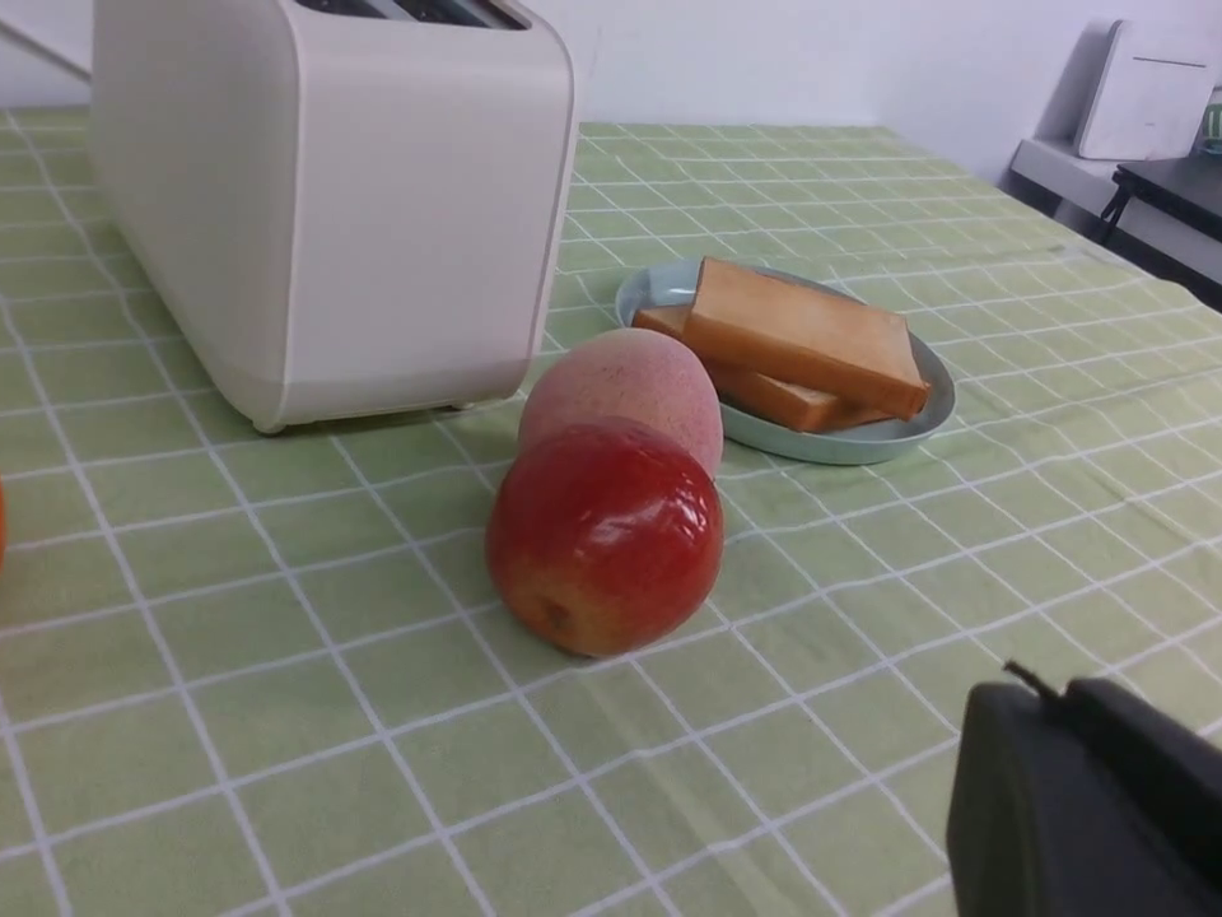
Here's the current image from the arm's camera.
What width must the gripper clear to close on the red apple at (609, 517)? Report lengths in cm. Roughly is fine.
7 centimeters.
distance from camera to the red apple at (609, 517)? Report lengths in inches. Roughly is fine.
14 inches.
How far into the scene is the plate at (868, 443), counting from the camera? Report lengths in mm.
521 millimeters.
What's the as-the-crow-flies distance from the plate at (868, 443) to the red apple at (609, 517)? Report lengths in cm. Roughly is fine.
21 centimeters.
